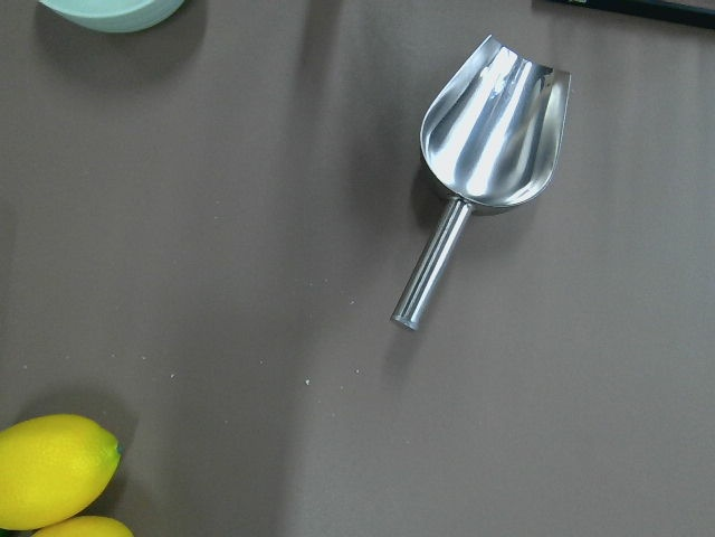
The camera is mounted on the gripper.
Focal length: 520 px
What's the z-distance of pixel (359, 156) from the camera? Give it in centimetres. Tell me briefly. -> Somewhere near 39.5 cm.
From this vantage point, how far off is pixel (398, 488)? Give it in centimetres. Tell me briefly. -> About 36.5 cm.
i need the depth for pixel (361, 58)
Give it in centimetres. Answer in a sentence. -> Pixel (361, 58) sits about 40.5 cm away.
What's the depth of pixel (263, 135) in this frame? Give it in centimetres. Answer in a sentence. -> That's 39.6 cm.
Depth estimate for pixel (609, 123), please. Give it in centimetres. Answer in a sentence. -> It's about 40.1 cm away.
